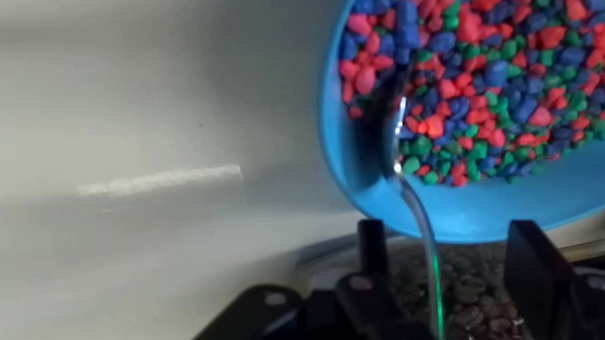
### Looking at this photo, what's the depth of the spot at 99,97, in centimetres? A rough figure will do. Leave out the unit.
22

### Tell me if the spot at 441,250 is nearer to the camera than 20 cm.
no

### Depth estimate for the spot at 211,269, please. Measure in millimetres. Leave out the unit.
317

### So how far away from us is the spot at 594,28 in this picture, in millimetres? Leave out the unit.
202

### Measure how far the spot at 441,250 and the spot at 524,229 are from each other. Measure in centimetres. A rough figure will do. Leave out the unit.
12

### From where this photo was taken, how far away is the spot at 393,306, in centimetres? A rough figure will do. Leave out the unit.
12

